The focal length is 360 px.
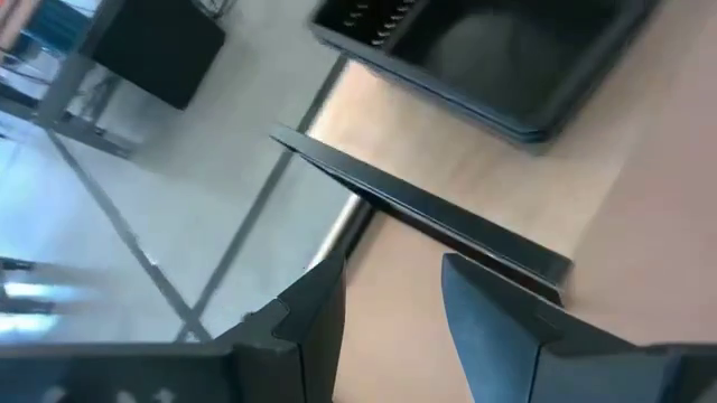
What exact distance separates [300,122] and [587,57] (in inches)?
69.43

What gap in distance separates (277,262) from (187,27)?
171.2 cm

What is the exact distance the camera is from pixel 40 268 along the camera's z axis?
278.8cm

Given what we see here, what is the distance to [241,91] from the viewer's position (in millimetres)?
2215

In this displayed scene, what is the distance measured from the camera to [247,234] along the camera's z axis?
1791 millimetres

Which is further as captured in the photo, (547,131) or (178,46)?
(178,46)

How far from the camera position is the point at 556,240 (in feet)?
0.580

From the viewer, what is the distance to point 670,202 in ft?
0.912

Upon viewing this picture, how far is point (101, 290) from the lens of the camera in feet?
7.549

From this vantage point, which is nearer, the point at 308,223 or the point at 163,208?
the point at 308,223

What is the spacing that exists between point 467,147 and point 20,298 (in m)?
3.755

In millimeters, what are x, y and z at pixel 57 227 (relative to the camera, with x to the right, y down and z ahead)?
(-2459, 181, 2902)

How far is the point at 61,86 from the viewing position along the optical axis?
2460 millimetres

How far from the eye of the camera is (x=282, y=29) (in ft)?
7.211

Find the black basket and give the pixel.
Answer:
(492, 56)

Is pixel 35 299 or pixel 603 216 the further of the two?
pixel 35 299

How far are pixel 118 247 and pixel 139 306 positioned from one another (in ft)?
1.785

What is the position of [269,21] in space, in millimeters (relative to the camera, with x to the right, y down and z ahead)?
(-591, -1178, 2311)
